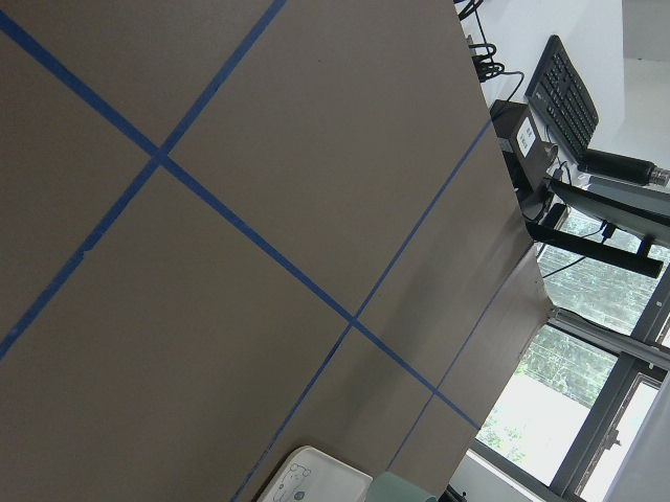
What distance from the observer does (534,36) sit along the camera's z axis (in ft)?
3.085

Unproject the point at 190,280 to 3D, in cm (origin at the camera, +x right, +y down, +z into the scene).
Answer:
(-14.9, 2.8, 49.8)

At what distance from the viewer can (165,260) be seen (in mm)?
471

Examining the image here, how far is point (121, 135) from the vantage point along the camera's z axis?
40.0 centimetres

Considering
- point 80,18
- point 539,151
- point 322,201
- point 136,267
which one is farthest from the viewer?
point 539,151

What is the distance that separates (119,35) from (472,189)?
61.3 centimetres

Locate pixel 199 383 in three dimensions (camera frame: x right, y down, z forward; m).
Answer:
(-0.155, 0.149, 0.556)

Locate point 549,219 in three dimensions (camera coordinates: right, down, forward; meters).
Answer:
(0.587, -0.093, 1.332)

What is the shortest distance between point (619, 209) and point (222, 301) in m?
0.759

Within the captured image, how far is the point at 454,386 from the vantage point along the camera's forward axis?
1089 mm

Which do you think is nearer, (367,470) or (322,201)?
(322,201)

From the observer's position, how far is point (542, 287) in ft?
4.149

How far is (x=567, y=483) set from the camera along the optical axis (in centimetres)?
237.2

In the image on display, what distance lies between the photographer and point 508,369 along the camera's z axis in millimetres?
1308

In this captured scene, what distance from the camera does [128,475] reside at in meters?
0.533

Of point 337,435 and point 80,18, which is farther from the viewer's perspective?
point 337,435

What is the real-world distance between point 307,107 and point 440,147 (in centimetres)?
27.2

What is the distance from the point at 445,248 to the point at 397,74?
0.340m

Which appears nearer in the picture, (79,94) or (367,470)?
(79,94)

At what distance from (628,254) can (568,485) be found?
1772 mm

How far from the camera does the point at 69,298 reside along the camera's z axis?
1.371ft

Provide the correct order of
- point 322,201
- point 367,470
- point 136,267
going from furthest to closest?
point 367,470 > point 322,201 > point 136,267

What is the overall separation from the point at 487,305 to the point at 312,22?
2.464ft
